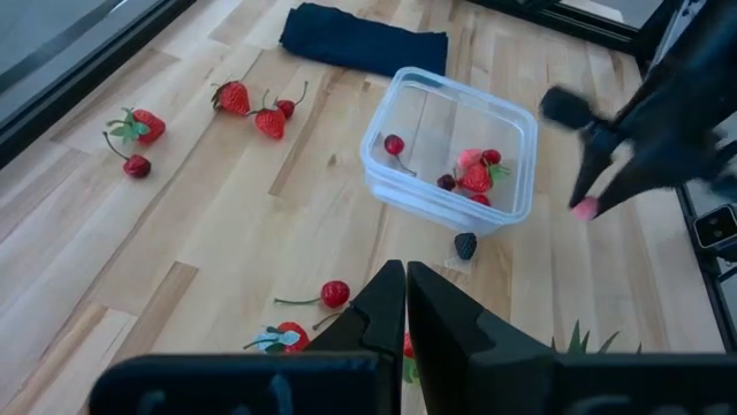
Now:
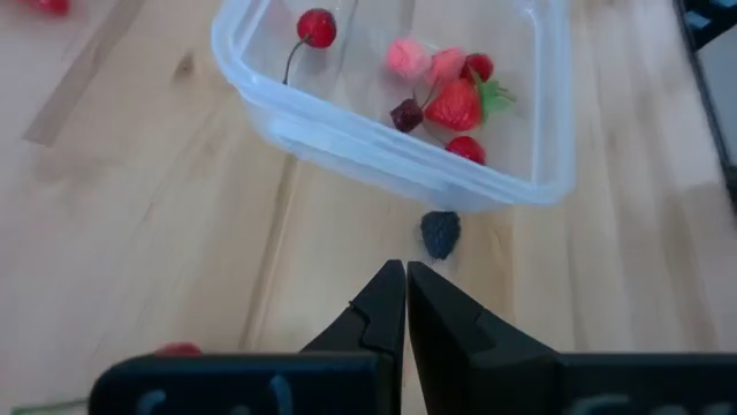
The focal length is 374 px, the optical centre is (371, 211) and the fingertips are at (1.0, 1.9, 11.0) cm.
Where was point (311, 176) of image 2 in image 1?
[395, 214]
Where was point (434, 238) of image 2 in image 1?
[461, 247]
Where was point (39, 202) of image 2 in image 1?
[273, 222]
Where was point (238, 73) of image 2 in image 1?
[368, 161]
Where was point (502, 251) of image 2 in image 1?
[506, 261]
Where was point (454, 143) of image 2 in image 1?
[473, 197]
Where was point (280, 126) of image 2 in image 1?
[378, 188]
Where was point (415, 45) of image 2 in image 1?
[453, 147]
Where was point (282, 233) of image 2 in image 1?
[380, 241]
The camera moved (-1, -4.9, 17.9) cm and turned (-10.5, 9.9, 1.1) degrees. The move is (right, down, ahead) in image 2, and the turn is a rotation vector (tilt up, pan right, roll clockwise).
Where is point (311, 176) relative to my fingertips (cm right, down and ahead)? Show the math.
In image 1: (395, 214)
Lens distortion: small
With the camera's turn undone = (395, 214) rotated by (10.5, -9.9, -1.1) degrees = (329, 145)
Disparity in y = 145 − 176 = -31 px
Pixels from centre = 145 − 211 = -66 px
Depth = (focal length × move down − pixels from centre × move ahead) / disparity = (374 × (-4.9) − (-66) × 17.9) / (-31) = (-1832.6 − (-1181.4)) / (-31) = -651.2 / (-31) = 21.0 cm
Right of the camera = (x − centre x) × depth / focal length = (311 − 371) × 21.0 / 374 = -3.4 cm
Down from the camera = (y − centre y) × depth / focal length = (176 − 211) × 21.0 / 374 = -2.0 cm
Offset = (right, down, depth) − fingertips = (-3.4, -2.0, 21.0) − (1.0, 1.9, 11.0) = (-4.4, -3.9, 10.0) cm
Would closing now pinch that exact spot? no
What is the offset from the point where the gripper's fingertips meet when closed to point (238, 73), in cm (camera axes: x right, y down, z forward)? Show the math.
In image 1: (368, 161)
Lens distortion: small
With the camera's turn undone = (368, 161) rotated by (10.5, -9.9, -1.1) degrees = (299, 88)
Disparity in x = 299 − 238 = 61 px
Pixels from centre = 299 − 371 = -72 px
Depth = (focal length × move right − pixels from centre × move ahead) / disparity = (374 × (-1) − (-72) × 17.9) / 61 = (-374 − (-1288.8)) / 61 = 914.8 / 61 = 15.0 cm
Right of the camera = (x − centre x) × depth / focal length = (238 − 371) × 15.0 / 374 = -5.3 cm
Down from the camera = (y − centre y) × depth / focal length = (73 − 211) × 15.0 / 374 = -5.5 cm
Offset = (right, down, depth) − fingertips = (-5.3, -5.5, 15.0) − (1.0, 1.9, 11.0) = (-6.3, -7.4, 4.0) cm
Would closing now pinch that exact spot? no
